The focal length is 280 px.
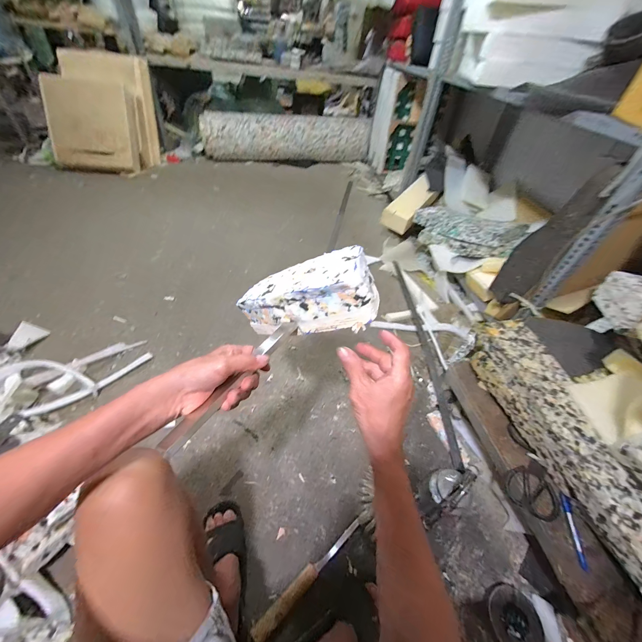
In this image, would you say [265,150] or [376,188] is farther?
[265,150]

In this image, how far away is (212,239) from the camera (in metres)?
1.56

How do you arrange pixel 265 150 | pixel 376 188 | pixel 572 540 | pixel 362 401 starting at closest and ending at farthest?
pixel 362 401 < pixel 572 540 < pixel 376 188 < pixel 265 150

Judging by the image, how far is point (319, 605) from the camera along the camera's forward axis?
0.62 metres

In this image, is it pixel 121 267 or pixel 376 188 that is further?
pixel 376 188

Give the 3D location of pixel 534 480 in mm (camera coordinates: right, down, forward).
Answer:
(500, 374, 651)

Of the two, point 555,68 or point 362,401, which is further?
point 555,68

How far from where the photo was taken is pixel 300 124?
242.4 cm

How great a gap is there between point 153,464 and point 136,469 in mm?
21

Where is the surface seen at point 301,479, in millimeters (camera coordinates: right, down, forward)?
(-54, 443, 779)

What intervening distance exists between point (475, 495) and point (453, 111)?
2.36m

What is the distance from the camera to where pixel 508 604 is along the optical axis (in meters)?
0.62

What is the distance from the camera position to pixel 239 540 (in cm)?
64.4

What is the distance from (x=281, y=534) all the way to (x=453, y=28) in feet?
7.13

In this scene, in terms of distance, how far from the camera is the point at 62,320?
114.6 cm

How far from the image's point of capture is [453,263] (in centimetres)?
131.7

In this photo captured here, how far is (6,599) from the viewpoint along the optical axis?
537 mm

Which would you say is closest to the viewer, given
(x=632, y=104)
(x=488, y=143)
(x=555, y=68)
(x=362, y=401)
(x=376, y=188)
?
(x=362, y=401)

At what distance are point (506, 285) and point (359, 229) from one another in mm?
1010

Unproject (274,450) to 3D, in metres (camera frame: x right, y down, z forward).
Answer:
(-0.140, 0.385, 0.832)

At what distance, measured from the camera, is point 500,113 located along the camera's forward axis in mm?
1660

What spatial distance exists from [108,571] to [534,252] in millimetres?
1204

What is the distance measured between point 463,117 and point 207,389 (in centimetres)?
244.9
